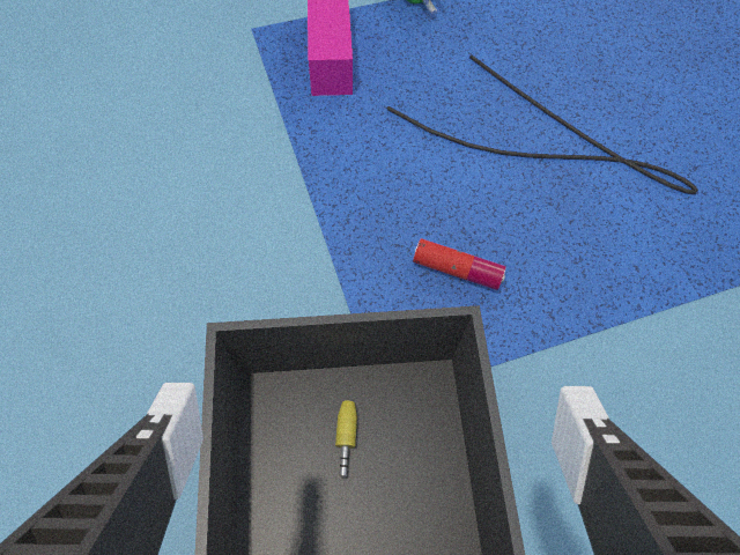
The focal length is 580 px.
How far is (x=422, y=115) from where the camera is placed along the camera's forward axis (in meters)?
0.39

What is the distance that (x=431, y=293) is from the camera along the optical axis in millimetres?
327

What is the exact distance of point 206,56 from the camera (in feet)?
1.34

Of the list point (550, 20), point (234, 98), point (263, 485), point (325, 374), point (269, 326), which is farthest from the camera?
point (550, 20)

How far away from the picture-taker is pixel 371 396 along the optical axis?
11.66 inches

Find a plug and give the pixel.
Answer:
[346, 433]

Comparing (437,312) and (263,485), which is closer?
(437,312)

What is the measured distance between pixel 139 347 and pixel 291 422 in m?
0.09

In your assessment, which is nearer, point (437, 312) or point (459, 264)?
point (437, 312)

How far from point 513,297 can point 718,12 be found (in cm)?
30.4

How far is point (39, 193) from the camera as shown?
35.3 centimetres

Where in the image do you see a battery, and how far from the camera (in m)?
(459, 264), 0.321 m

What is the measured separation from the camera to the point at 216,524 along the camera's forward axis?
228mm

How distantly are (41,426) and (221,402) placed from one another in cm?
10.8

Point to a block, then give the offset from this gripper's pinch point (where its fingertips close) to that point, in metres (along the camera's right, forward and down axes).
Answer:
(330, 47), offset (-0.027, 0.231, -0.179)

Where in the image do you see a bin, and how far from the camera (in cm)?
(399, 454), 28.3 cm

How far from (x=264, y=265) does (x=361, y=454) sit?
120mm

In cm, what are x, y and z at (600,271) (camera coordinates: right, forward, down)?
(13.3, 33.6, -0.4)

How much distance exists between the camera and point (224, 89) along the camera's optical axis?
39.5 cm

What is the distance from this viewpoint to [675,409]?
11.84 inches

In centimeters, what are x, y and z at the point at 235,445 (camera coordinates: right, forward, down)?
(-6.4, 27.6, 7.9)
